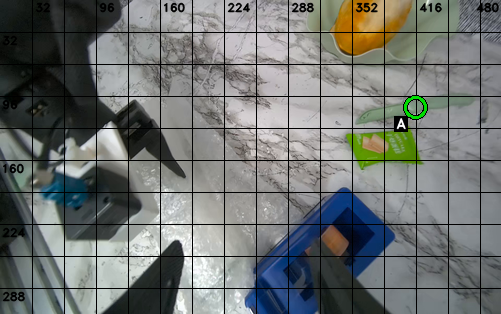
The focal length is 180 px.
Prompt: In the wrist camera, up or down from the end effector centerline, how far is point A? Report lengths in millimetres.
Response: up: 23mm

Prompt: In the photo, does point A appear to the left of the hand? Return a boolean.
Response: false

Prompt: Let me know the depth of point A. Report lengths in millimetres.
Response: 276mm

